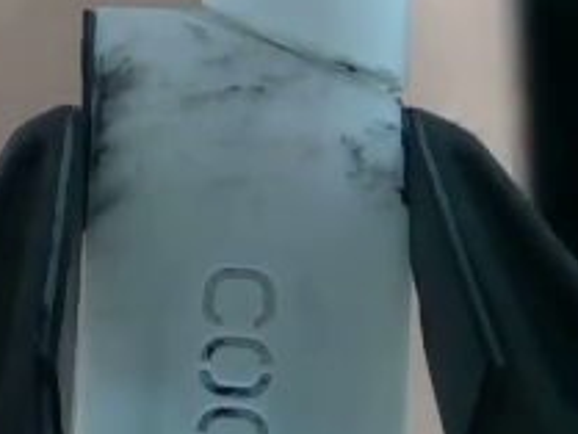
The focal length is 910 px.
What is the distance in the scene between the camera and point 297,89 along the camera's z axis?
0.138m

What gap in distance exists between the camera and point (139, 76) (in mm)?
140

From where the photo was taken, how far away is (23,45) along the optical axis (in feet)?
0.796

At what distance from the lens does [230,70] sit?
142 mm

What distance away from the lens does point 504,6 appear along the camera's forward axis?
26.3cm

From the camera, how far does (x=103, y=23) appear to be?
5.55 inches

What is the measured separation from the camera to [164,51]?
141mm
